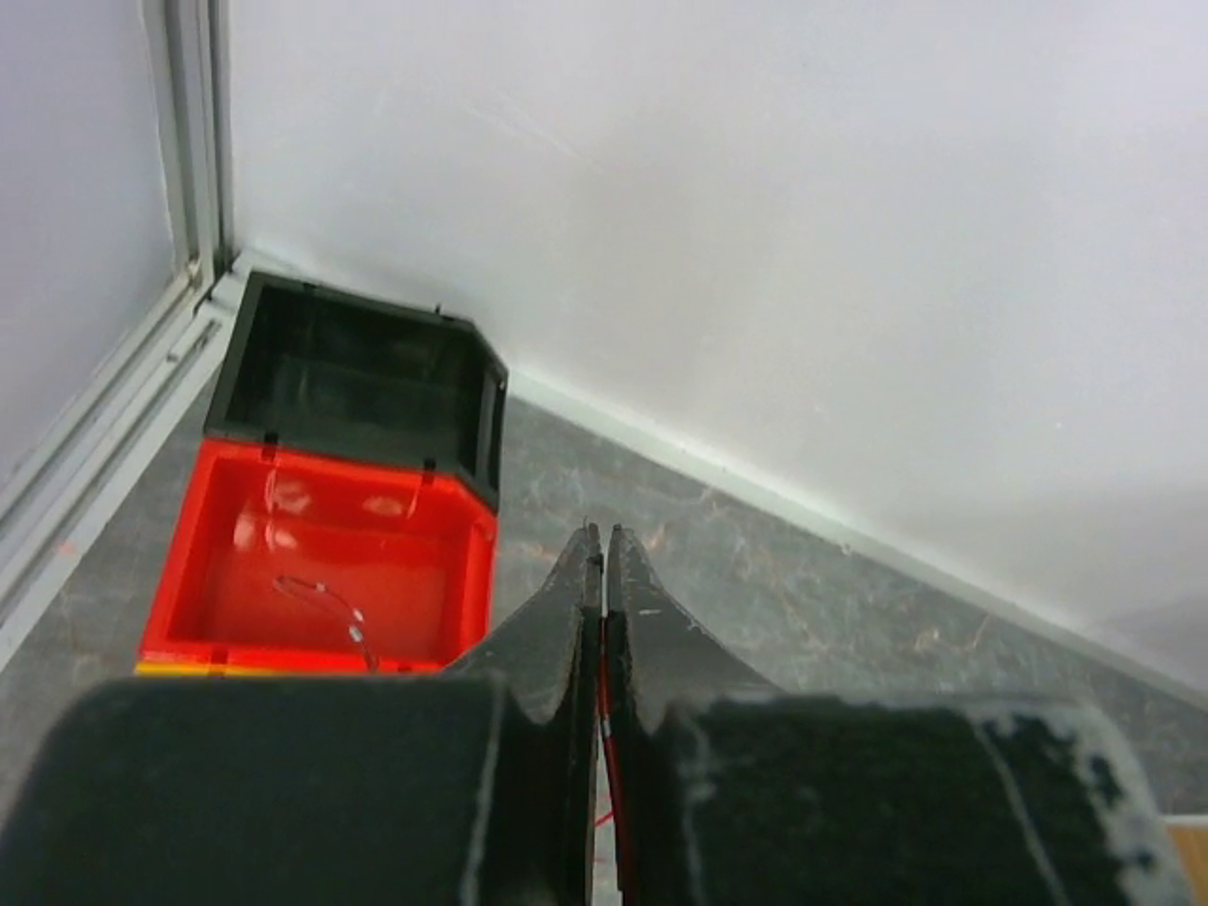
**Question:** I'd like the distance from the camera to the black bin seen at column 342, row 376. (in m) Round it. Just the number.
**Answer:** 0.53

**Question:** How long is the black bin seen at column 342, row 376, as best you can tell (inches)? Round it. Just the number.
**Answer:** 7

